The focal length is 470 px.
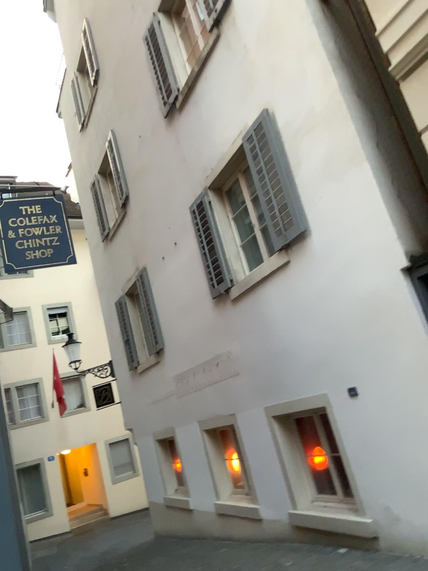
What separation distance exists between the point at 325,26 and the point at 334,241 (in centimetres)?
197

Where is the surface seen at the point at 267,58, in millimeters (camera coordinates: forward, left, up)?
(4812, -556, 2254)

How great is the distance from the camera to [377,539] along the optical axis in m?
4.22

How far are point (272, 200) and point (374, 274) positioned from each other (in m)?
1.47

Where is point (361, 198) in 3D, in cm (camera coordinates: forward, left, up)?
(397, -125, 68)

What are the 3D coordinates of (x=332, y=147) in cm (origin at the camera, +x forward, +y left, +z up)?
(420, -106, 117)

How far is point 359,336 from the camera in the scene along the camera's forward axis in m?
4.16

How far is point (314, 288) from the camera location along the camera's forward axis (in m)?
4.59

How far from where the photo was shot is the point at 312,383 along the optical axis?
4777mm

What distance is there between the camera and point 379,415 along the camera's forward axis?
405 centimetres

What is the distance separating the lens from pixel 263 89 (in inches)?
194

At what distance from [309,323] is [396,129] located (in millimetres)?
1942

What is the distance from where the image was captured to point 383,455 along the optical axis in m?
4.05

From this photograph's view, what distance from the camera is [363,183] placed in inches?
155

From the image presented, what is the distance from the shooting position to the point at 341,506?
4.73 meters

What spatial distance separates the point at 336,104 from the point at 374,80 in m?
0.56
